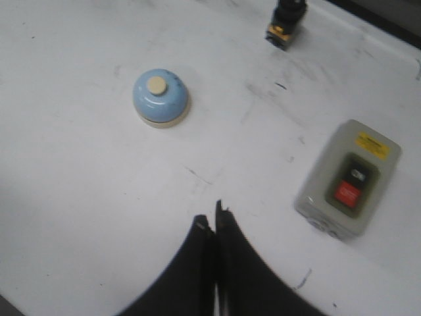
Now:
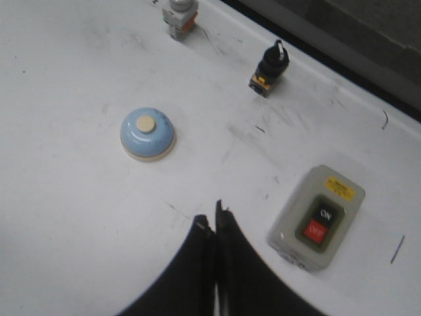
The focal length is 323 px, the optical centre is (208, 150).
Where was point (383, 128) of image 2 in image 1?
[417, 79]
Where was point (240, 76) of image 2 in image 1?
[255, 29]
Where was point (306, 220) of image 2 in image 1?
[336, 182]
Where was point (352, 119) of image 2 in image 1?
[382, 70]
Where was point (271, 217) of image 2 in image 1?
[296, 179]
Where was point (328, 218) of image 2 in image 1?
[361, 179]
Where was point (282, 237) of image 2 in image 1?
[311, 202]
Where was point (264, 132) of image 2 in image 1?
[285, 89]
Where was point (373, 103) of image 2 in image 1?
[406, 50]
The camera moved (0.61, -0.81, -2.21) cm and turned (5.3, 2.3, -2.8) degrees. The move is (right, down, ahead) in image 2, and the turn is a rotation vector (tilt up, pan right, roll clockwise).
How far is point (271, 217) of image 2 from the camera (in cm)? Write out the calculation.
Same point in image 1: (296, 179)
Lens distortion: small
Corrected for the turn = (296, 179) rotated by (-5.3, -2.3, 2.8) degrees = (281, 213)
Disparity in x = 281 − 271 = 10 px
Pixels from centre = 281 − 208 = 73 px
Depth = (focal length × move right − pixels from centre × move ahead) / disparity = (323 × 0.61 − 73 × (-2.21)) / 10 = (197.03 − (-161.33)) / 10 = 358.36 / 10 = 35.8 cm
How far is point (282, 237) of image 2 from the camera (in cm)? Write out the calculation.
Same point in image 1: (311, 202)
Lens distortion: small
Corrected for the turn = (311, 202) rotated by (-5.3, -2.3, 2.8) degrees = (295, 237)
Disparity in x = 295 − 282 = 13 px
Pixels from centre = 295 − 208 = 87 px
Depth = (focal length × move right − pixels from centre × move ahead) / disparity = (323 × 0.61 − 87 × (-2.21)) / 13 = (197.03 − (-192.27)) / 13 = 389.3 / 13 = 29.9 cm
